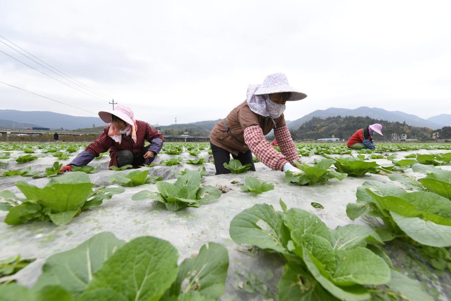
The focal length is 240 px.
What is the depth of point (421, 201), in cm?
76.8
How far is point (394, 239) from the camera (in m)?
0.76
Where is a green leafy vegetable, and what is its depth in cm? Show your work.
Pixel: (54, 200)
Edge pixels: (6, 216), (97, 191)
Apparent size = √((97 - 6)² + (216 - 191)²) = 94 px
Actual size ≈ 32.1 cm
Depth = focal length · actual size / apparent size = 240 · 32.1 / 94 = 82.0 cm
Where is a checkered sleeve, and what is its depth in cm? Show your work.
Pixel: (263, 148)
Edge pixels: (245, 128), (281, 169)
Apparent size = √((281 - 245)² + (169 - 128)²) = 55 px
Actual size ≈ 33.4 cm
Depth = focal length · actual size / apparent size = 240 · 33.4 / 55 = 145.7 cm
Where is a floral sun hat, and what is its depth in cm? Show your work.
Pixel: (267, 88)
Edge pixels: (248, 104), (292, 87)
Apparent size = √((292 - 248)² + (104 - 87)²) = 47 px
Actual size ≈ 32.6 cm
Depth = focal length · actual size / apparent size = 240 · 32.6 / 47 = 166.5 cm
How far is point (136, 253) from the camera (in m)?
0.58
